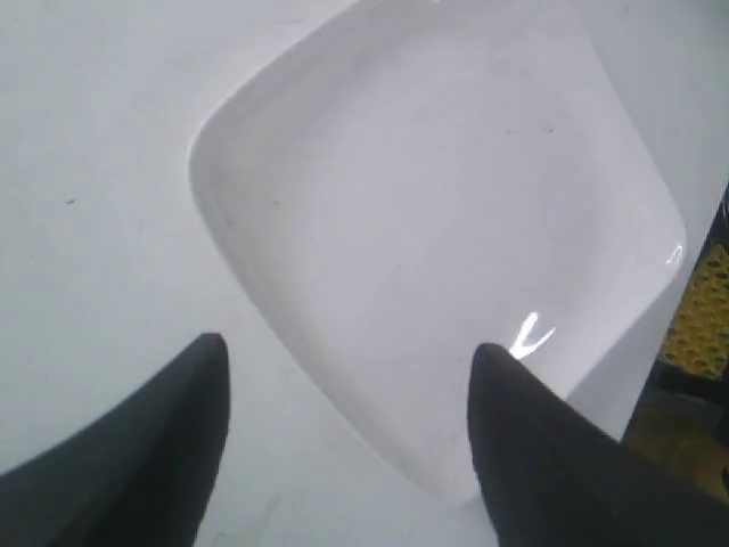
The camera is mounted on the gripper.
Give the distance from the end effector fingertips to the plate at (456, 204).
around 193 millimetres
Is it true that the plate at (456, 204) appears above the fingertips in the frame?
yes
